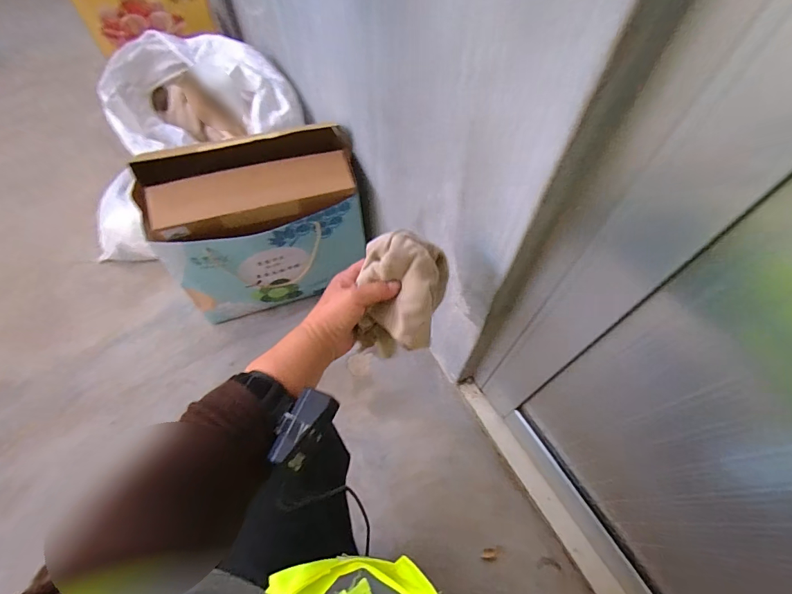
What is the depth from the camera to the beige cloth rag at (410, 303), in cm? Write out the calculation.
Edge pixels: (391, 231), (391, 356)
Physical size across the view ≈ 14.4 cm
Apparent size = 356 - 231 = 125 px
Focal length ≈ 390 px
Depth = focal length × physical size / apparent size = 390 × 14.4 / 125 = 44.9 cm
